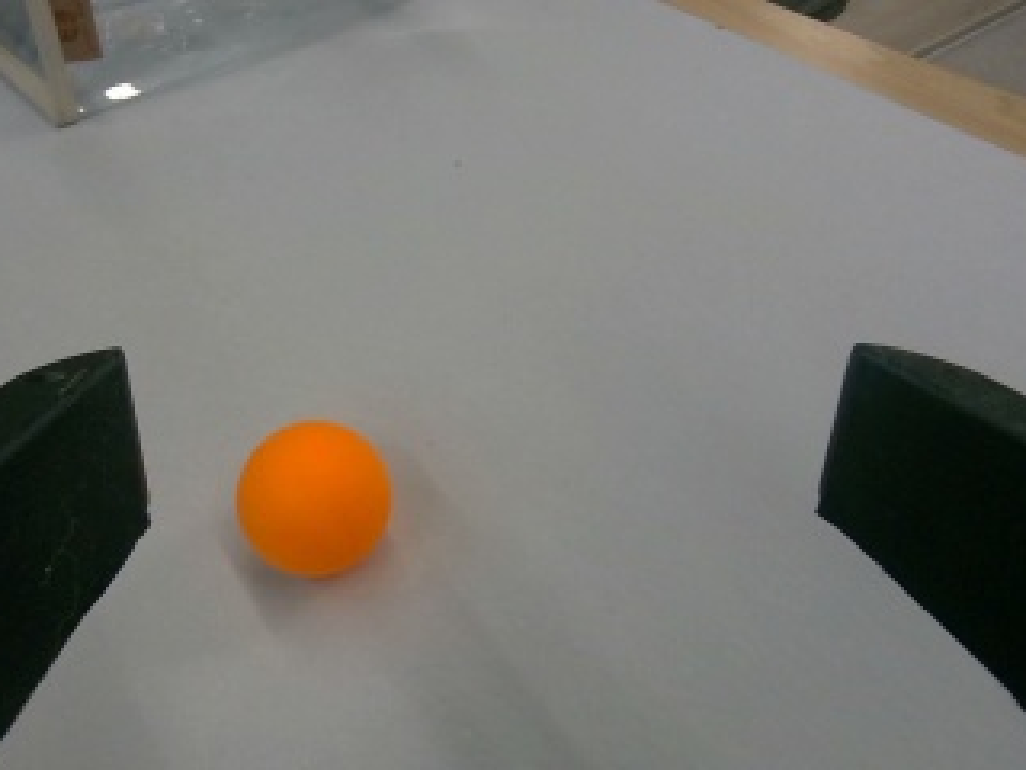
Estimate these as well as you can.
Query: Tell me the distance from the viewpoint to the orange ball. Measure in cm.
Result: approximately 17.1cm
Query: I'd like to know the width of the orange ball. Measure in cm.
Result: approximately 3.8cm
